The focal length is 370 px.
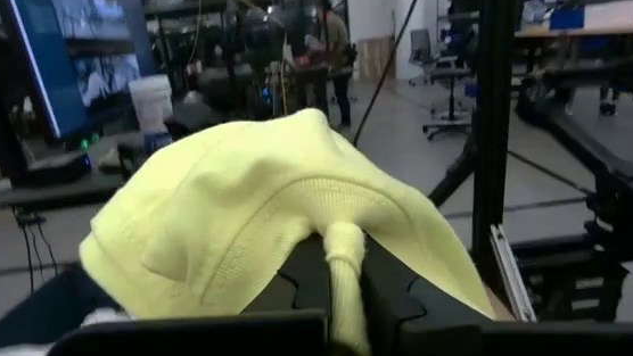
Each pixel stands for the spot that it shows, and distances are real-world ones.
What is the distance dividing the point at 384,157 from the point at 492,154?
3.134m

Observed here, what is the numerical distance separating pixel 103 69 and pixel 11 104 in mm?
230

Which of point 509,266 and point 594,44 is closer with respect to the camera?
point 509,266

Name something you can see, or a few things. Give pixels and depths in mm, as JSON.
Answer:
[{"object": "yellow cloth", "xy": [342, 242], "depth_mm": 92}]

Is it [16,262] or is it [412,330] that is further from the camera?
[16,262]

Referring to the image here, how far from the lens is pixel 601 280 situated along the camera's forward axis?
0.631 metres

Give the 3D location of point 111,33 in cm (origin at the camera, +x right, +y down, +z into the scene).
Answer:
(-58.7, -41.2, 102.2)

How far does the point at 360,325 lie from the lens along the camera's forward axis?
0.077 m

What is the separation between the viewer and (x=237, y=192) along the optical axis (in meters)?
0.108

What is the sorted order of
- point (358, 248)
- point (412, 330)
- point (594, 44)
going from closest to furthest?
point (412, 330)
point (358, 248)
point (594, 44)

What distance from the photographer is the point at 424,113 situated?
497.7cm

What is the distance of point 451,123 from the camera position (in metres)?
4.145

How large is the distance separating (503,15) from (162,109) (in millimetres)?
829

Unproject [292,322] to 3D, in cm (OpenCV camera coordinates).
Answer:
(-0.3, 1.5, 3.7)

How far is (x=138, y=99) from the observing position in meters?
0.977

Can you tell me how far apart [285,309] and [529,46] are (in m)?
5.466

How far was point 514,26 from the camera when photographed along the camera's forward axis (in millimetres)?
496

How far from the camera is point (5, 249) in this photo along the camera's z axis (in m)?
2.674
